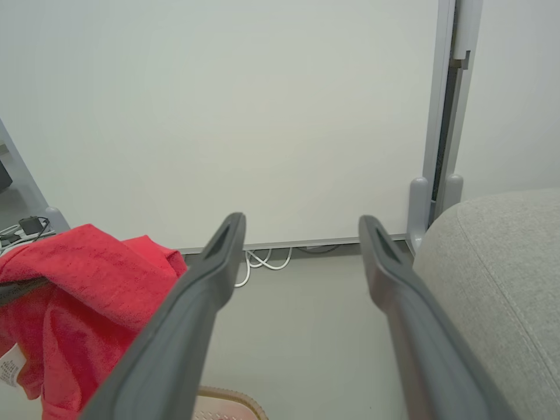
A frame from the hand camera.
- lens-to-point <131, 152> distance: 69.1cm
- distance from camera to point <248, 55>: 55.3cm
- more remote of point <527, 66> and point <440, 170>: point <440, 170>
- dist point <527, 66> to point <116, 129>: 86.9cm
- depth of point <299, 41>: 52.9cm
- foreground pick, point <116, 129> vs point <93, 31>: point <93, 31>
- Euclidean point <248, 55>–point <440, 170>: 49.3cm
